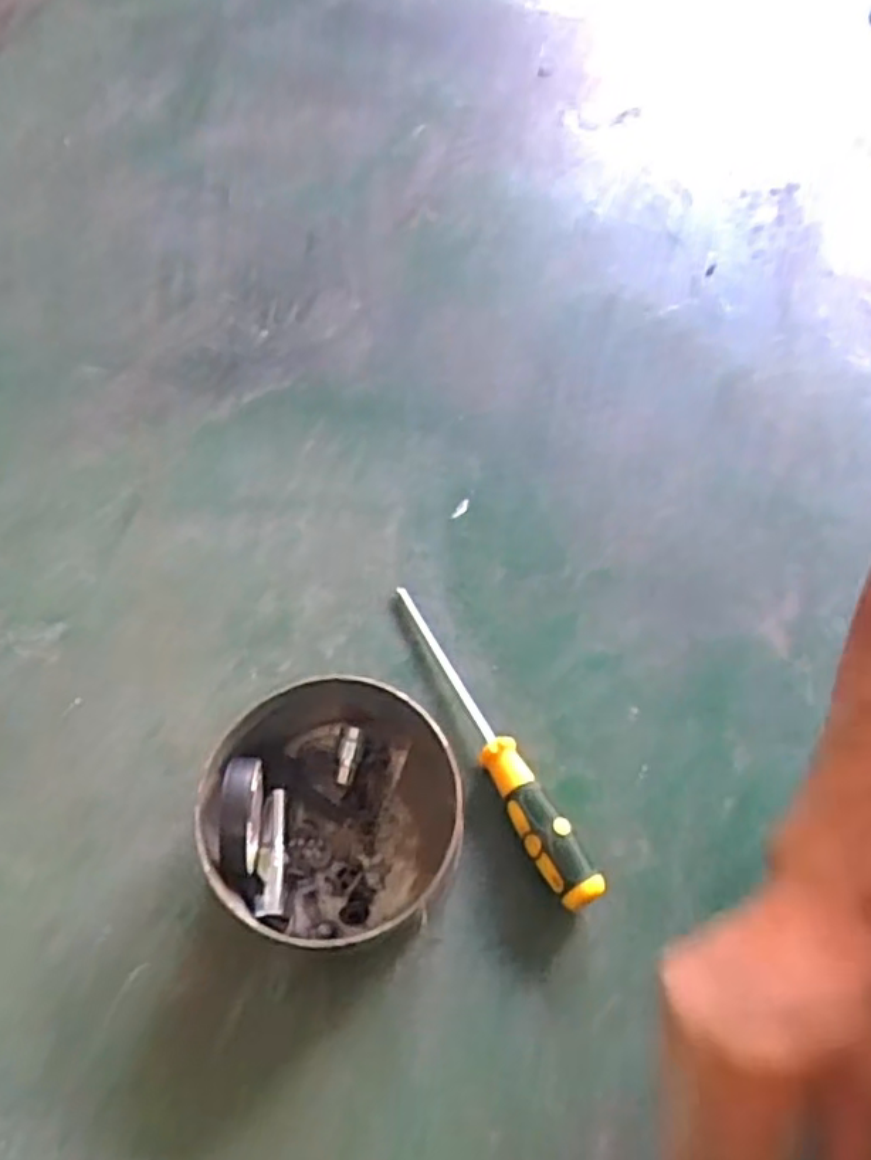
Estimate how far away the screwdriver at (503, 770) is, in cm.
56.0
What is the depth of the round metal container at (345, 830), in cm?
51.7
